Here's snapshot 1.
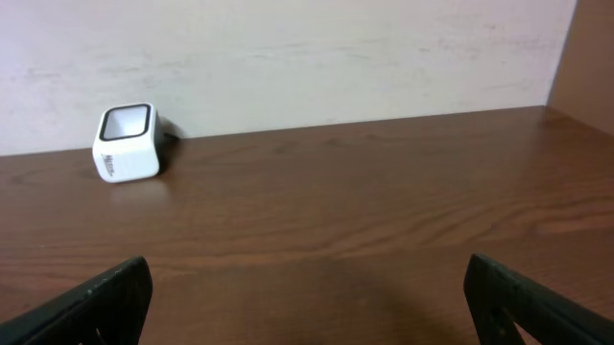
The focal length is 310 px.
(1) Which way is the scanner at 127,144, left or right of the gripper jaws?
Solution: left
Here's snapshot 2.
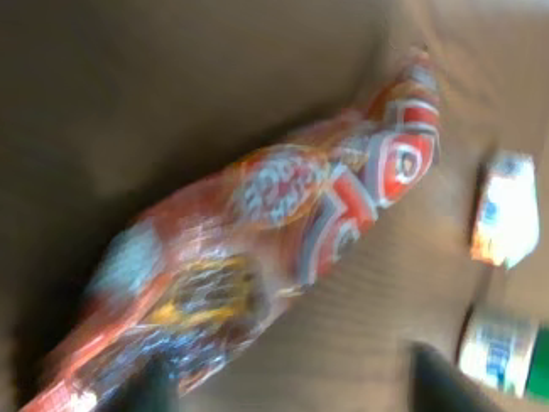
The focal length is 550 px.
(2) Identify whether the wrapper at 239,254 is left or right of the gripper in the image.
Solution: left
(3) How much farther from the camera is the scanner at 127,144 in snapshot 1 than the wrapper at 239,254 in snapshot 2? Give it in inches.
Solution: 12.6 in
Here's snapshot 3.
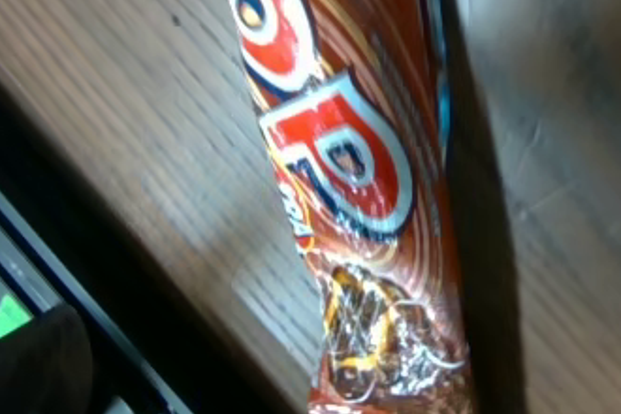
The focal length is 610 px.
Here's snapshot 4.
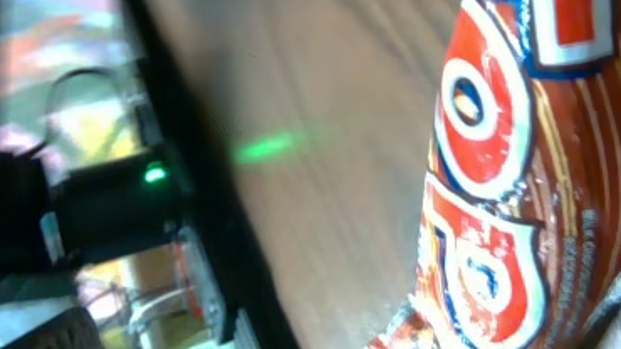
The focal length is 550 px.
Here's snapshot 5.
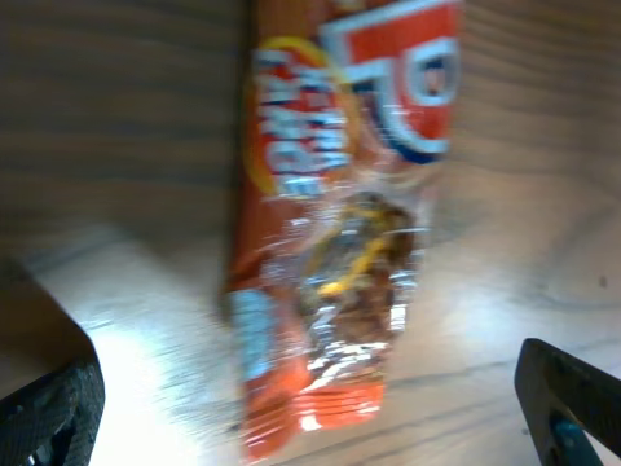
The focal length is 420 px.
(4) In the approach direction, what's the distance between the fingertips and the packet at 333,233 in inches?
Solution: ~0.6 in
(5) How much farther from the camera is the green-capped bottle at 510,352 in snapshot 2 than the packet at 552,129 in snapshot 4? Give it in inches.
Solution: 15.5 in
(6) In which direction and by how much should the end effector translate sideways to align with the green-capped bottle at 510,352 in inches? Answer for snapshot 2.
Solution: right by 7.7 in
